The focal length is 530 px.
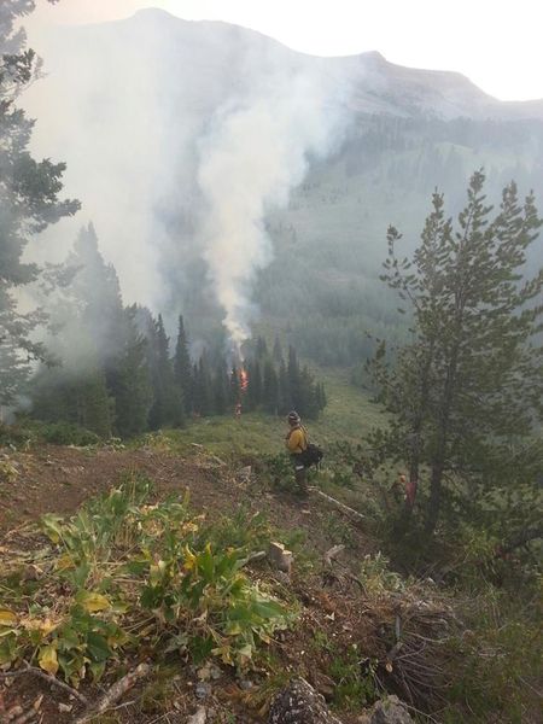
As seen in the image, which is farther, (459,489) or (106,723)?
(459,489)

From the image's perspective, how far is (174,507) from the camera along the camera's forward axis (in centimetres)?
468

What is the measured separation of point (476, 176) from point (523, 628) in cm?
994

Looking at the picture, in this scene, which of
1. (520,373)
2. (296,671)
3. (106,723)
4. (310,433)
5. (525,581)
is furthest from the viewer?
(310,433)

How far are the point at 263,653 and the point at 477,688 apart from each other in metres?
1.63

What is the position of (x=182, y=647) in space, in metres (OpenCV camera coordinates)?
(-0.52, 1.68, 3.10)

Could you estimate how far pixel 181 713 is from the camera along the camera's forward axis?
2.80 m

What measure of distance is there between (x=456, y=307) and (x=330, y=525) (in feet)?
18.6

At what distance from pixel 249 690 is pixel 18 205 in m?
18.2

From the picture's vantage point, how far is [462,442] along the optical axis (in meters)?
12.1

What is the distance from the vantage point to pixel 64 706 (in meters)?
2.71

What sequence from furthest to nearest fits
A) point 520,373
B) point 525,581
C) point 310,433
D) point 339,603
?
point 310,433 → point 520,373 → point 525,581 → point 339,603

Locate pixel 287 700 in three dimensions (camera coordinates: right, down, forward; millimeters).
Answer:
(89, 1852, 2875)

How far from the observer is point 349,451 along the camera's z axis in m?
13.5

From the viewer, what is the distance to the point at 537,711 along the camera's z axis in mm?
3701

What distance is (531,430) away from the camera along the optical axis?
11.7 meters

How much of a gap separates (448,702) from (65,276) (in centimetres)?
2065

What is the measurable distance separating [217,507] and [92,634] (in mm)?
5869

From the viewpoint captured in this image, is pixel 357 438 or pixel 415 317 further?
pixel 357 438

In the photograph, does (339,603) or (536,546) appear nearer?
(339,603)

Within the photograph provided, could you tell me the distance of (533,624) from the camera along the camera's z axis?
447cm

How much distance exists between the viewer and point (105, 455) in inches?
440

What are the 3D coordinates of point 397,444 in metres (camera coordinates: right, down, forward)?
(3.06, 2.00, 12.73)
